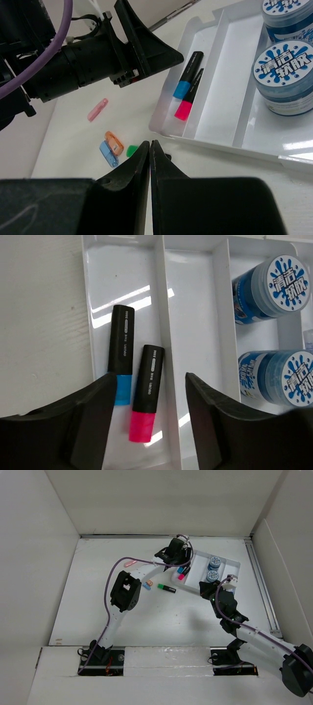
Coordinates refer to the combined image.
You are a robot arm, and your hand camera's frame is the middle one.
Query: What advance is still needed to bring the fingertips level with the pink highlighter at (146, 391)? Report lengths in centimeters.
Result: 1.6 cm in the pointing direction.
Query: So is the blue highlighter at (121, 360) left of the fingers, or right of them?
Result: Left, as far as I can tell.
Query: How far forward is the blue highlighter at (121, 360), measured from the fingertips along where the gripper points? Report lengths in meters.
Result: 0.038 m.
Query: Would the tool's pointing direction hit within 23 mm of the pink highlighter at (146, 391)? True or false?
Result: False
